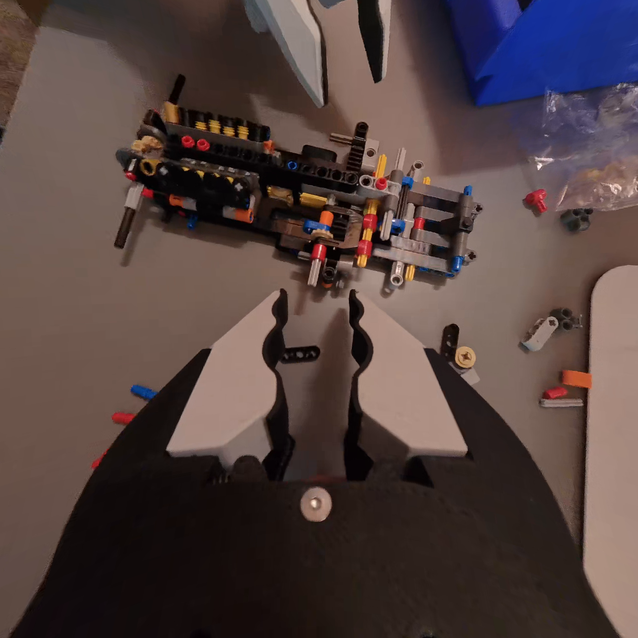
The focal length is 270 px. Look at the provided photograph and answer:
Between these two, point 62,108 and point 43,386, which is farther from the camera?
point 62,108

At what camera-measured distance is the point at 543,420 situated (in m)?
0.16

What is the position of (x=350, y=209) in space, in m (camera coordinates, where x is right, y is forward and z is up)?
(0.018, 0.154, 0.063)

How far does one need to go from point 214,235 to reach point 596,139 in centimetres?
27.0

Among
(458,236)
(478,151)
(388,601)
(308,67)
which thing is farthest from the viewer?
(478,151)

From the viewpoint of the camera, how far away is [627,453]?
157 millimetres

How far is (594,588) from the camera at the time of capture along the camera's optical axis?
0.14 m

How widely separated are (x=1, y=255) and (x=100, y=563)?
0.21 m

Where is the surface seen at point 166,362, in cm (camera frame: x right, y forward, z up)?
(-9.0, 15.7, -2.5)

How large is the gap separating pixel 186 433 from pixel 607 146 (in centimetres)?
29.9

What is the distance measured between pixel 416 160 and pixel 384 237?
70 millimetres

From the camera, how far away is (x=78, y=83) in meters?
0.18

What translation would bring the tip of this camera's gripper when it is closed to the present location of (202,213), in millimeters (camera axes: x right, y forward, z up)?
(-71, 9, 49)

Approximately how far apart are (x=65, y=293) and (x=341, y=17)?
0.27m

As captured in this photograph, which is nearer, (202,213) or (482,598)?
(482,598)

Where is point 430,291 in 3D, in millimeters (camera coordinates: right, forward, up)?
(72, 171, 17)

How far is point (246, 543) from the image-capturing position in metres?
0.04

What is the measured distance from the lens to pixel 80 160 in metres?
0.17

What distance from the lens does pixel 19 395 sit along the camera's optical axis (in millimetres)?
150

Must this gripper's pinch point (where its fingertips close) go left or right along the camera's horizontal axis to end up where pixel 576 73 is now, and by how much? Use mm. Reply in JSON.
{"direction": "right", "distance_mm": 171}

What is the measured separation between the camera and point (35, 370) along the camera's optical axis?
6.01 inches

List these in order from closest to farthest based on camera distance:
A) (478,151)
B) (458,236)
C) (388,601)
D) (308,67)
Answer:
(388,601), (308,67), (458,236), (478,151)

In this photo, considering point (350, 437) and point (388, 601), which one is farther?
point (350, 437)

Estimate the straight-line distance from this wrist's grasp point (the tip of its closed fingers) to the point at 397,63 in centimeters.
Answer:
18.7

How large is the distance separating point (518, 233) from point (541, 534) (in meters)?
0.19

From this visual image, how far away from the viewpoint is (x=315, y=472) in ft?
0.50

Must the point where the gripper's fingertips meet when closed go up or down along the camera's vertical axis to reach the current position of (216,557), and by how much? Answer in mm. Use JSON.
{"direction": "down", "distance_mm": 53}
